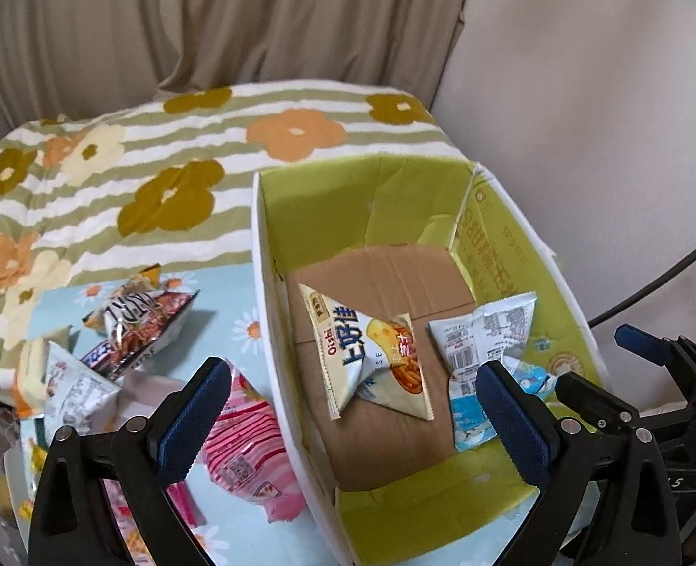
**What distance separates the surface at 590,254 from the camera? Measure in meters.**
Somewhere near 0.608 m.

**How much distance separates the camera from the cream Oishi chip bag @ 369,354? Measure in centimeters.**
22.1 cm from the camera.

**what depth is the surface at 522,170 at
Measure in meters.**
Estimated at 0.799 m.

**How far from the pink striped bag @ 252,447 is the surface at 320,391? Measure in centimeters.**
approx 11.3 cm

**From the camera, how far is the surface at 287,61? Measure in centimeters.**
100.3 cm from the camera.

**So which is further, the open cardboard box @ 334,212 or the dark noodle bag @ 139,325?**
Farther: the open cardboard box

